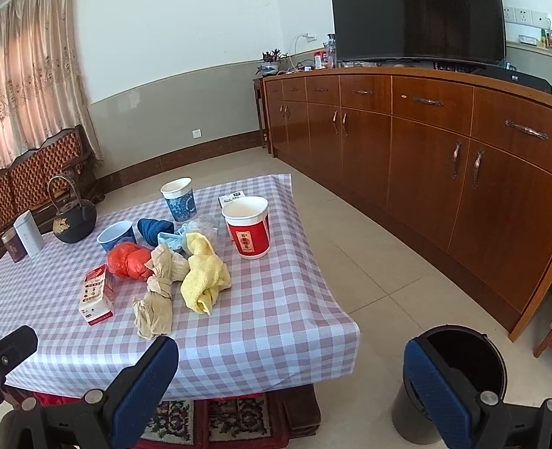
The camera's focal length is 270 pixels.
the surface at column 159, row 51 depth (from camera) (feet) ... 7
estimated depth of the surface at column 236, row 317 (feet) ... 1
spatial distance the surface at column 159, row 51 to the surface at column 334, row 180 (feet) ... 7
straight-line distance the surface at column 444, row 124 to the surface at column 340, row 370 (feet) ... 3
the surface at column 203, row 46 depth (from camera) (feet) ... 7
